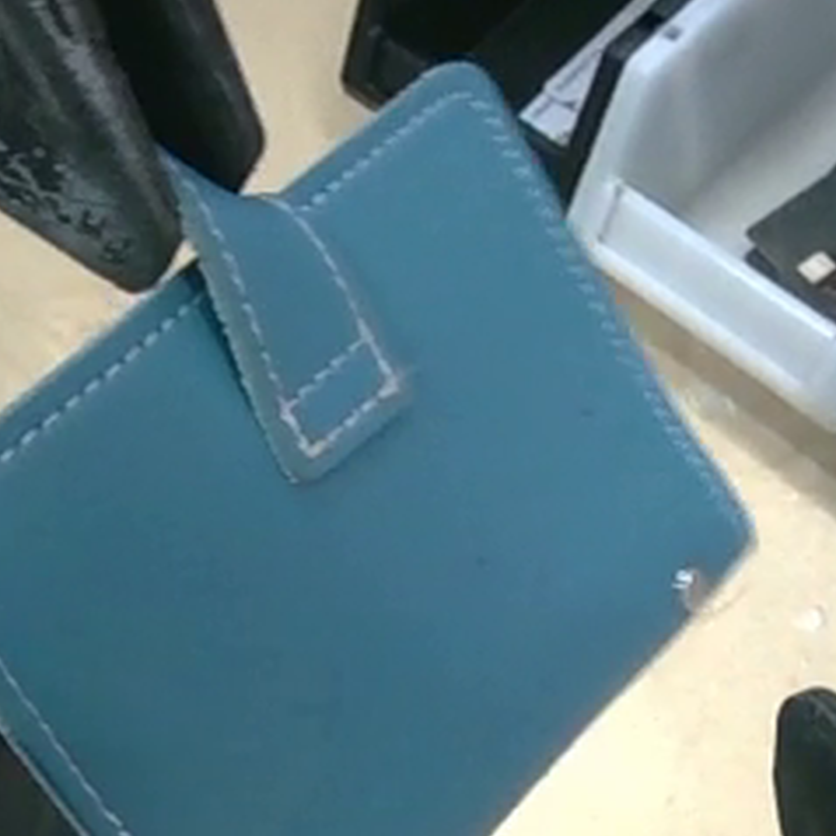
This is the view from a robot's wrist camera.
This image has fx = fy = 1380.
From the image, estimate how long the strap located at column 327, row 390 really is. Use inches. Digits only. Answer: 1.3
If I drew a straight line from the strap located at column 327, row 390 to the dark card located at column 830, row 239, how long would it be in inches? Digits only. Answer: 14.6
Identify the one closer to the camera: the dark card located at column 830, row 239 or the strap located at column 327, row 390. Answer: strap
